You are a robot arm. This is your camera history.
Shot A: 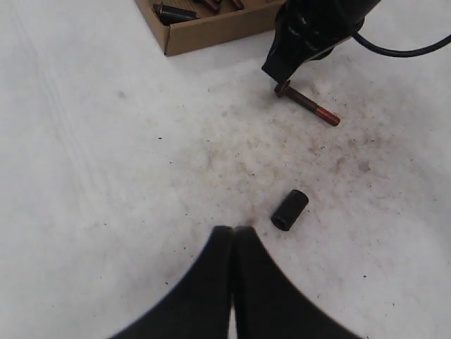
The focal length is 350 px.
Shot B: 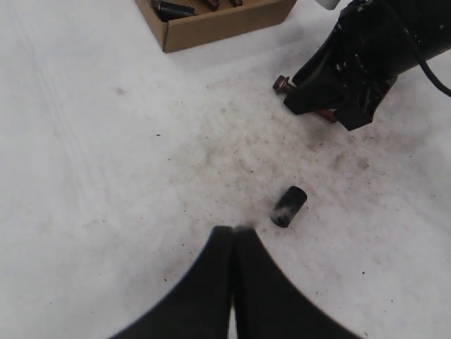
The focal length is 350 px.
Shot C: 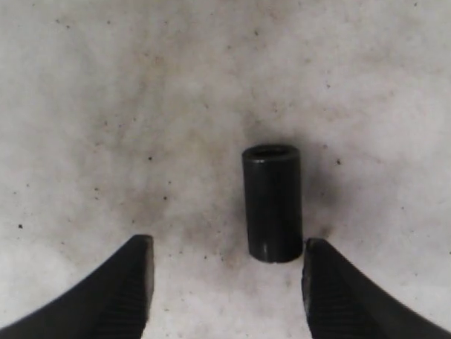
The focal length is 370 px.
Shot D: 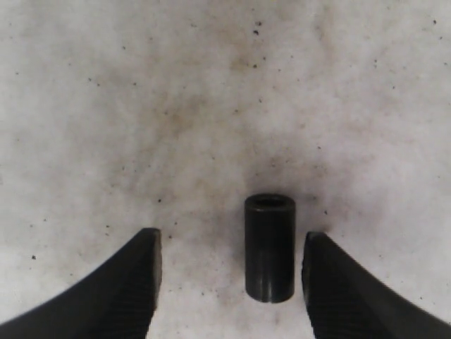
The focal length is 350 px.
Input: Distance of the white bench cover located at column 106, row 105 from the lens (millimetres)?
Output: 123 millimetres.
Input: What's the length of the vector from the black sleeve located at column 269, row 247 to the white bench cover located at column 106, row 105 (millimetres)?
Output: 75 millimetres.
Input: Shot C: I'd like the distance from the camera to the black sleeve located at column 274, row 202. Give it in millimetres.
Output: 112 millimetres.
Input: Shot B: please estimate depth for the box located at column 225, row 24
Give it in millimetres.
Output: 351 millimetres.
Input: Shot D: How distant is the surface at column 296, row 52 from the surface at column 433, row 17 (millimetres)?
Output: 46 millimetres.
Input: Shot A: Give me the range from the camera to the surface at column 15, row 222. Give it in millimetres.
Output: 252 millimetres.
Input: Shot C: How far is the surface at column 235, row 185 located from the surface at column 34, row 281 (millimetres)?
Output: 85 millimetres.
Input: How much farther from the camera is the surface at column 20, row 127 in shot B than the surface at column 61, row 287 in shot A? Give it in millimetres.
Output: 40 millimetres.
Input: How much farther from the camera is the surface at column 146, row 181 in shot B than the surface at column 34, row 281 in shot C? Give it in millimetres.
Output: 148 millimetres.
